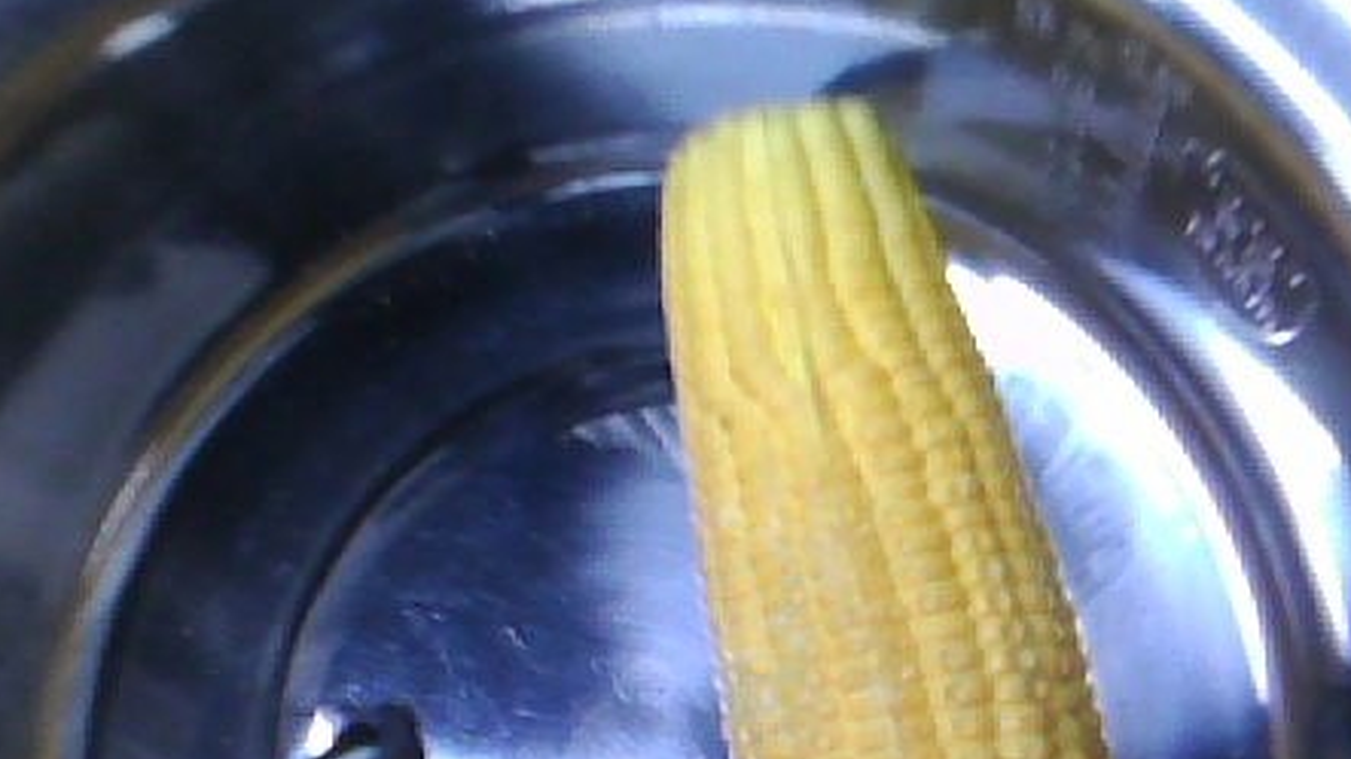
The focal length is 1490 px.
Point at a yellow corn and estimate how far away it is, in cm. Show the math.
Location: (898, 675)
Edge pixels: (723, 692), (1074, 612)
Size in the image = √((1074 − 723)² + (692 − 612)²) = 360 px
True size ≈ 4.6 cm
Distance from the camera = focal length × true size / size in the image = 1490 × 4.6 / 360 = 19.0 cm
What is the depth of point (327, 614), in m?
0.252
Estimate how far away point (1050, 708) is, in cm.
18.1
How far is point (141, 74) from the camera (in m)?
0.208
